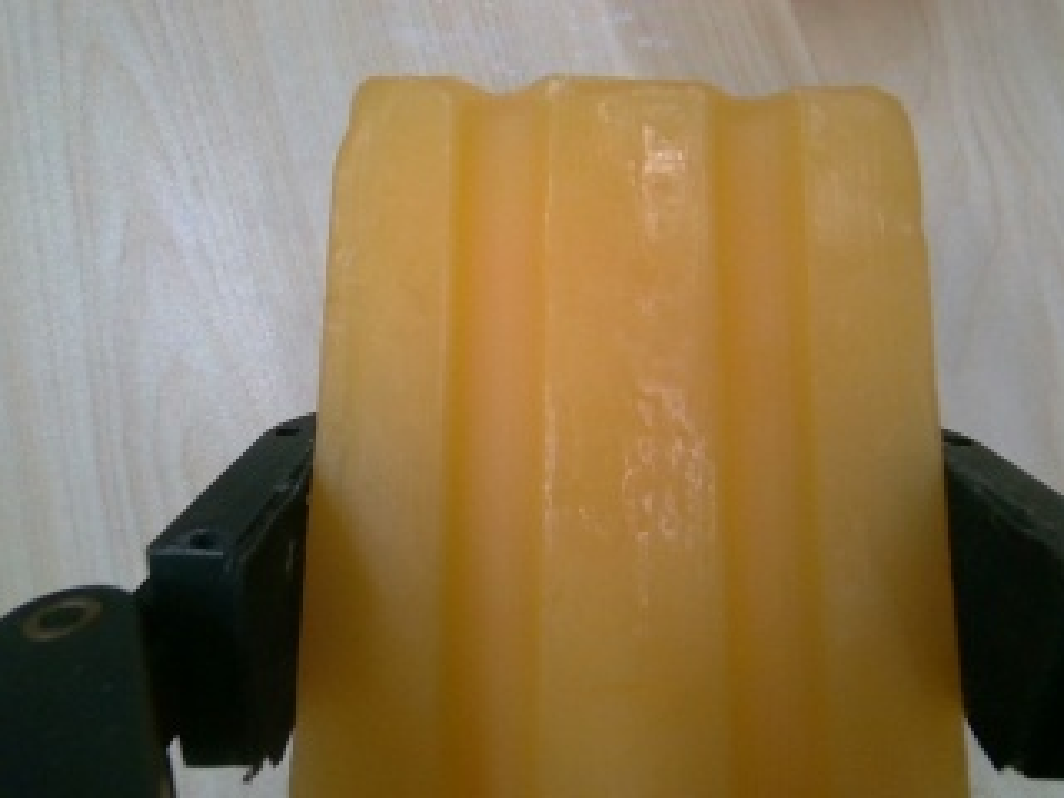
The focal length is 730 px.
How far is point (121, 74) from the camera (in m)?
0.173
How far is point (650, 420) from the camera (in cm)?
7.5
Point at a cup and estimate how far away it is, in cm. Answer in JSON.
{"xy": [633, 450], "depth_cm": 7.5}
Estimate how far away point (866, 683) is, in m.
0.072
